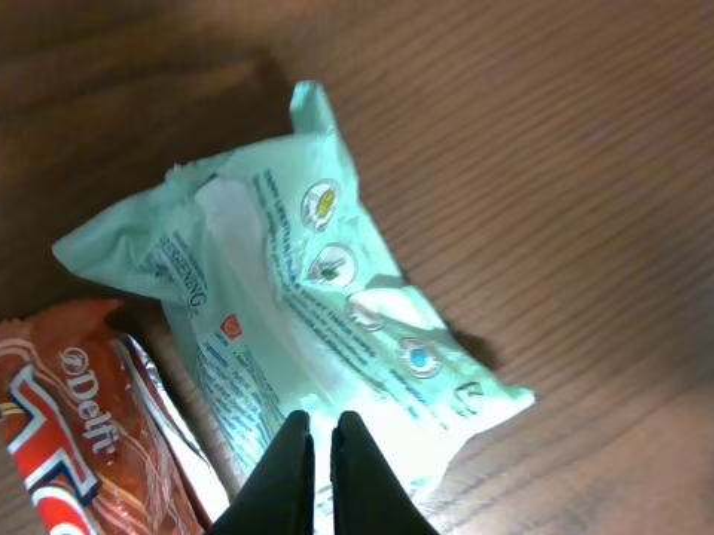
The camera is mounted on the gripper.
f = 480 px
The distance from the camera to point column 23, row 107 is 12.3 cm.
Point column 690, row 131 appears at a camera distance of 17.4 cm.
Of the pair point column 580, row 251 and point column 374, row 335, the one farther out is point column 580, row 251.
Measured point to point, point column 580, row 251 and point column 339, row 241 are 9.0 cm apart.
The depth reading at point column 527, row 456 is 16.5 cm.
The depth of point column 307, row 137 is 11.0 cm.
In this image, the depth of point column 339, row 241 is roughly 12.1 cm.
